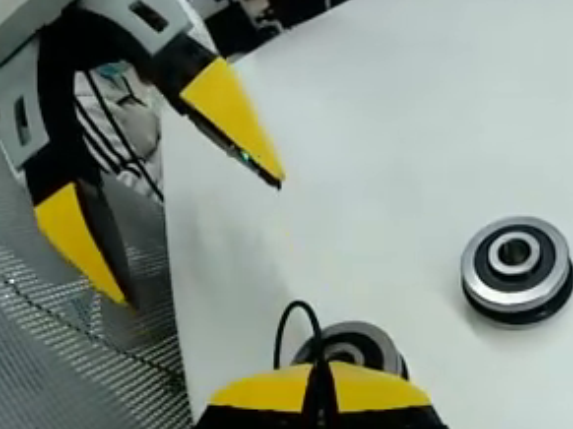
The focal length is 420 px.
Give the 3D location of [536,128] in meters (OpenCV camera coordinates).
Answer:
(0.140, -0.045, 0.201)

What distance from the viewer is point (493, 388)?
0.402 feet

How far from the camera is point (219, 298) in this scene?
0.227 m

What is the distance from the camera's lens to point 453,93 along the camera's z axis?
0.869ft

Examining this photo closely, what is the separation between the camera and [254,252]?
0.792 ft

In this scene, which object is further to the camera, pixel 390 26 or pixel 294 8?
pixel 294 8

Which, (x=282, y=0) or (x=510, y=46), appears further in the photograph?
(x=282, y=0)

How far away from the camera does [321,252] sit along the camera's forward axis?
8.51 inches

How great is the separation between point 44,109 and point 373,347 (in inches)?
6.39

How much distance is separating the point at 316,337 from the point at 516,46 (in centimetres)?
27.3

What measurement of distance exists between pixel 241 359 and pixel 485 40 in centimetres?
30.9

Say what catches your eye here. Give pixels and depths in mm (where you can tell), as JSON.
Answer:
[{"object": "wheel", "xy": [353, 349], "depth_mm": 143}, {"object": "rubber ring", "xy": [290, 313]}]

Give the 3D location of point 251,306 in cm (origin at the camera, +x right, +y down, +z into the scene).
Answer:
(-1.8, 4.7, 21.1)

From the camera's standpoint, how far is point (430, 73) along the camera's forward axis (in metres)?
0.303

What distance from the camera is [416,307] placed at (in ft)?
0.538

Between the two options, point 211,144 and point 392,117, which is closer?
point 392,117

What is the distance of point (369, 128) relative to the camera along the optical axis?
0.282 meters
